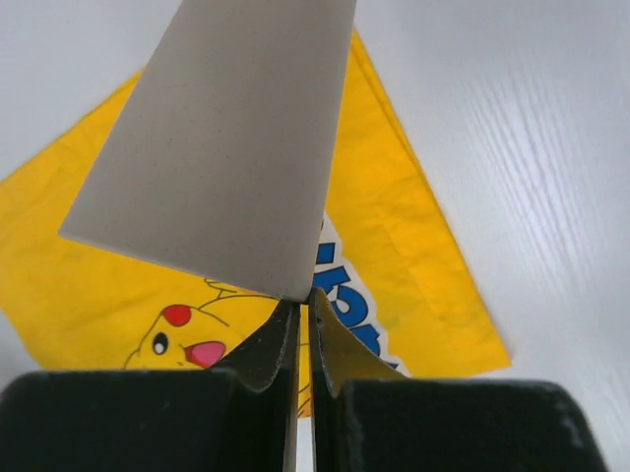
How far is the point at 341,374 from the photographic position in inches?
2.82

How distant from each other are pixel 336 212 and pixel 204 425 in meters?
0.316

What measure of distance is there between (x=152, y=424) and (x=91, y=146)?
16.68 inches

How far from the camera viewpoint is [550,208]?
0.982ft

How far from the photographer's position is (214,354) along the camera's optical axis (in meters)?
0.425

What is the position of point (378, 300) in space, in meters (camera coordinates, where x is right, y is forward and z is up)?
(0.060, 0.361, -0.057)

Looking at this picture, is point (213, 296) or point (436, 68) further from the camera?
point (213, 296)

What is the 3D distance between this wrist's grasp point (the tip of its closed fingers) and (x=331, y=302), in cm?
22.9

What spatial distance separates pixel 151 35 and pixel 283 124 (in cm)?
27.4

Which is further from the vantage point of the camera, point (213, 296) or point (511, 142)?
point (213, 296)

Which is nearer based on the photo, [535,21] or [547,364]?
[535,21]

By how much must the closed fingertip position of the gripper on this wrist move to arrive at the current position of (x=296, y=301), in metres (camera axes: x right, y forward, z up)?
(-0.002, -0.026, 0.000)

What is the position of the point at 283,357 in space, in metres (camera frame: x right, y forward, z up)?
(-0.007, 0.082, -0.025)

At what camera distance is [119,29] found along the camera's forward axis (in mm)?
337

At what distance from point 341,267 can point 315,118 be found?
23.0cm

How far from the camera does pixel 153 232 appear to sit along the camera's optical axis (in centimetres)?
11.3

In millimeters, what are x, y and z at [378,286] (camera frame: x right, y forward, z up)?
(59, 357, -44)

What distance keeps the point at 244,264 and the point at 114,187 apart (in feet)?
0.148

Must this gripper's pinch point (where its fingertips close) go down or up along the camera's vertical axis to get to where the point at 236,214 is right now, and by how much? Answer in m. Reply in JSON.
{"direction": "up", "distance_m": 0.028}

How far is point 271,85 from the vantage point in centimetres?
13.7

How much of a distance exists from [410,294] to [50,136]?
1.292 feet

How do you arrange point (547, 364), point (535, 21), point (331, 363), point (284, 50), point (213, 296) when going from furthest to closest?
1. point (213, 296)
2. point (547, 364)
3. point (535, 21)
4. point (284, 50)
5. point (331, 363)

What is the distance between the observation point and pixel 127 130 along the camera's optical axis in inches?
4.82

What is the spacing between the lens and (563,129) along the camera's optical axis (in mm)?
279

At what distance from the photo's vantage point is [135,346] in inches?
17.97

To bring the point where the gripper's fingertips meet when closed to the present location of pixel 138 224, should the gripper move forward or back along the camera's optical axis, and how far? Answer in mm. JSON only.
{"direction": "back", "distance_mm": 37}

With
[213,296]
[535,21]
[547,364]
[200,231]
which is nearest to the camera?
[200,231]
